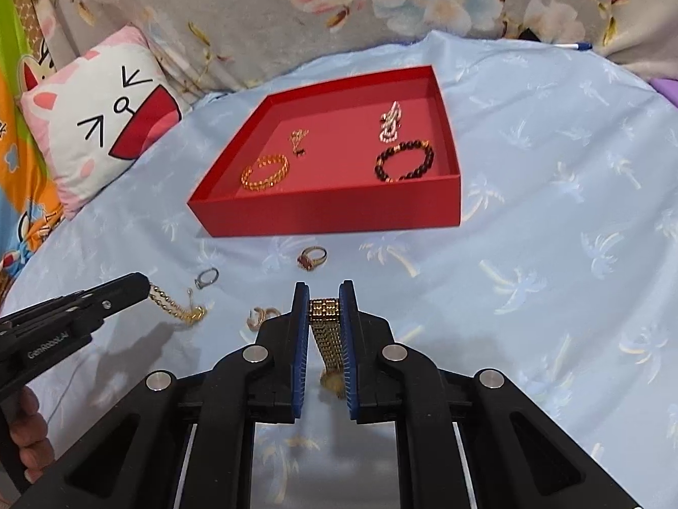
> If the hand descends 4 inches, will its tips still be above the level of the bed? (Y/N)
N
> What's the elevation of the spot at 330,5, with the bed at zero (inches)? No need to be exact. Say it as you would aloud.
six inches
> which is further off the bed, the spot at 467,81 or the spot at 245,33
the spot at 245,33
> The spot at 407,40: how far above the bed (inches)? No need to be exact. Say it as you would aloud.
two inches
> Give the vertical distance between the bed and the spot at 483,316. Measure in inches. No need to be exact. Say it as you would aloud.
zero inches
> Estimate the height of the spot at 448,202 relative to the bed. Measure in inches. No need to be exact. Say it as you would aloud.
one inch
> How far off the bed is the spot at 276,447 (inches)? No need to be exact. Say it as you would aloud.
zero inches
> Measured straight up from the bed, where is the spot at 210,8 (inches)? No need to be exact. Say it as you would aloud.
eight inches
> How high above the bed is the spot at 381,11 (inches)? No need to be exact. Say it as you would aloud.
four inches
